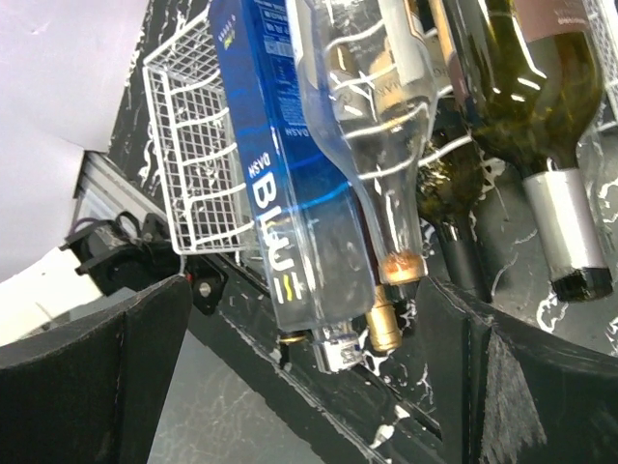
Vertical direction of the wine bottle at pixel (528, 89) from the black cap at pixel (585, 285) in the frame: up
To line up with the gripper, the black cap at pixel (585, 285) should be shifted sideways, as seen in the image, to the left.
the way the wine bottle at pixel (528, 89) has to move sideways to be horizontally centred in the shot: left.
